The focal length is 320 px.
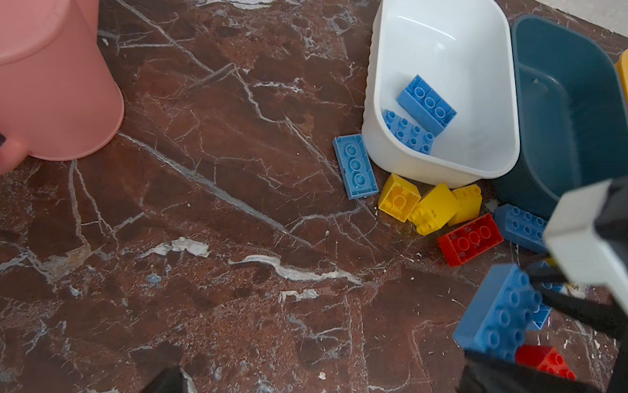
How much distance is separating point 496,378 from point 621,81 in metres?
0.45

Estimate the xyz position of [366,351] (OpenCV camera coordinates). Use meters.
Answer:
(0.048, 0.133, 0.293)

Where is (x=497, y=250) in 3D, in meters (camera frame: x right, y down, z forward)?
(0.209, 0.057, 0.365)

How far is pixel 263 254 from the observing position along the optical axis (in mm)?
299

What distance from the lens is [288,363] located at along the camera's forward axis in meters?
0.28

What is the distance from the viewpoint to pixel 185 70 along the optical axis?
0.34 meters

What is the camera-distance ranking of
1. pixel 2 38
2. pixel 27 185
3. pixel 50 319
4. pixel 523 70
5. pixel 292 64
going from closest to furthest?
pixel 2 38 < pixel 50 319 < pixel 27 185 < pixel 292 64 < pixel 523 70

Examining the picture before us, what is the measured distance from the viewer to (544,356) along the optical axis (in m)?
0.30

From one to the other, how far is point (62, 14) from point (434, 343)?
375 millimetres

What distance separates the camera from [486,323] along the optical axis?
0.20 m

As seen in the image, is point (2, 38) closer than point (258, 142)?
Yes

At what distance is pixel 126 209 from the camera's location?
0.929ft

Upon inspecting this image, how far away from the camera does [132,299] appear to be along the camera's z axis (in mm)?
262

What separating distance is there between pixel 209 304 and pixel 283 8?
329 mm

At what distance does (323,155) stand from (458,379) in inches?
9.66

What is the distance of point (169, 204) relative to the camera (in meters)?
0.29

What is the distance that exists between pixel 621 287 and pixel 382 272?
0.688 ft

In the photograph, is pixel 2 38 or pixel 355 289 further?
pixel 355 289

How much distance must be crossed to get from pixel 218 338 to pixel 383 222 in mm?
189

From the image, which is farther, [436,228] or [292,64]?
[292,64]

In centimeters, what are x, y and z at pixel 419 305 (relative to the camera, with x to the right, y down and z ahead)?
(10.5, 10.2, 32.0)

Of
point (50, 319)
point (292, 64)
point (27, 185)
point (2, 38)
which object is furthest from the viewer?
point (292, 64)

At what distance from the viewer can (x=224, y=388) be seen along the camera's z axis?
0.26 m
